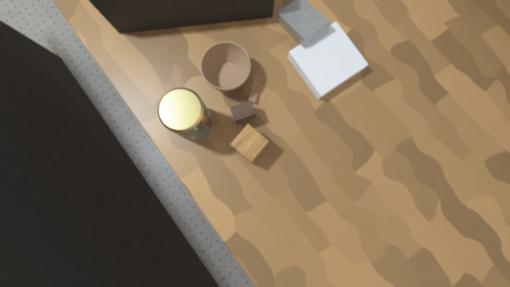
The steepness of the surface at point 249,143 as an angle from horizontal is 0°.
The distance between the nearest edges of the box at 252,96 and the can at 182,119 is 7.8 cm.
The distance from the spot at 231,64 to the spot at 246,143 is 17.8 cm.
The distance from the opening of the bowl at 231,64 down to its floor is 4.7 cm.
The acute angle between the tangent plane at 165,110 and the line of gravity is 90°.
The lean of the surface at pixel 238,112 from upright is 90°.
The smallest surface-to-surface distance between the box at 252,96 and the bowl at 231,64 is 1.7 cm.
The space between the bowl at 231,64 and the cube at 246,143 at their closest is 7.1 cm.
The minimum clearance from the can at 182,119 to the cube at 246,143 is 5.3 cm.
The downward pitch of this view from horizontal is 83°.
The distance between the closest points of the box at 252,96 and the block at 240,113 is 0.6 cm.
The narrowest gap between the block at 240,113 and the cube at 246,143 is 1.4 cm.
